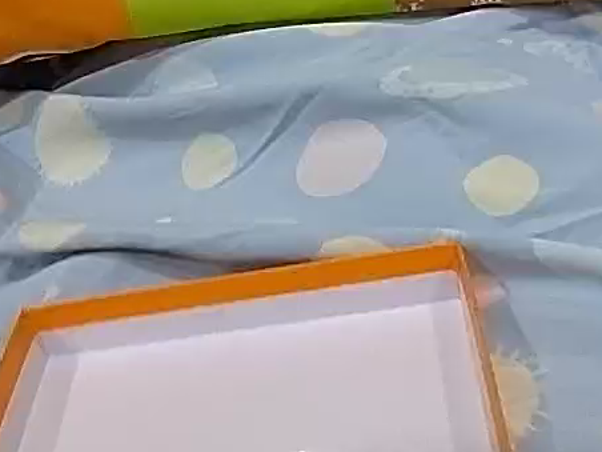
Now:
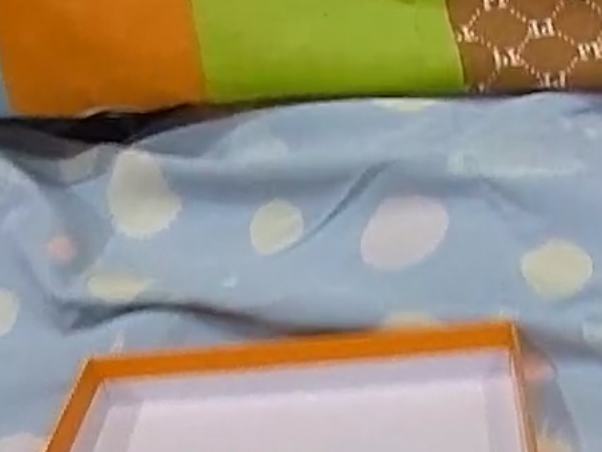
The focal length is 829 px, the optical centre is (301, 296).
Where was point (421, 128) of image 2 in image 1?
[354, 51]
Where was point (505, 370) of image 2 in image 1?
[454, 292]
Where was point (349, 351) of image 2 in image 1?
[291, 283]
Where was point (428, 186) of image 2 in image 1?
[363, 108]
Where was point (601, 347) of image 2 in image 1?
[553, 263]
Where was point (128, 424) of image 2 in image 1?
[67, 375]
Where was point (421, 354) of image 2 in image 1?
[365, 280]
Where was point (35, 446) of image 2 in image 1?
out of view
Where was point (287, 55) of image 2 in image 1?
out of view
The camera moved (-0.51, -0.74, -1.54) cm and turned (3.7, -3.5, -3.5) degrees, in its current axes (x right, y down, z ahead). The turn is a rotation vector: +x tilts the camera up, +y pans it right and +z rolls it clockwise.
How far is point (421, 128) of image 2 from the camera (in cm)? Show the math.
Match in image 1: (354, 51)
Lens distortion: too large to triangulate
Depth ≈ 44.4 cm
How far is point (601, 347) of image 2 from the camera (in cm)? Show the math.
Match in image 1: (553, 263)
Lens distortion: too large to triangulate
Depth ≈ 35.4 cm
